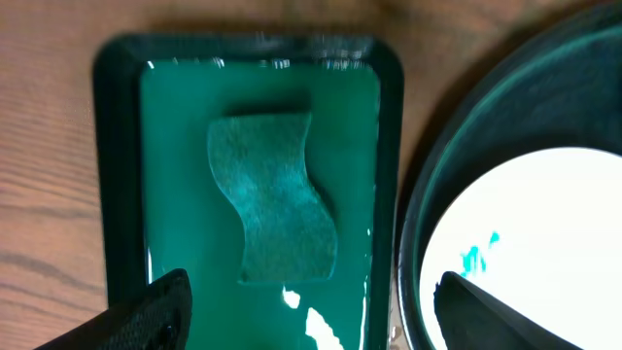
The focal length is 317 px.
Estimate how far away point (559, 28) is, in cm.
21.5
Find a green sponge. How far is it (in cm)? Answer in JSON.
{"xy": [273, 198], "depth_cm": 21.3}
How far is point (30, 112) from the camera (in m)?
0.236
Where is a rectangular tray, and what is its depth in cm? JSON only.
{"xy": [122, 175], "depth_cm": 22.0}
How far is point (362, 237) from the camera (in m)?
0.239
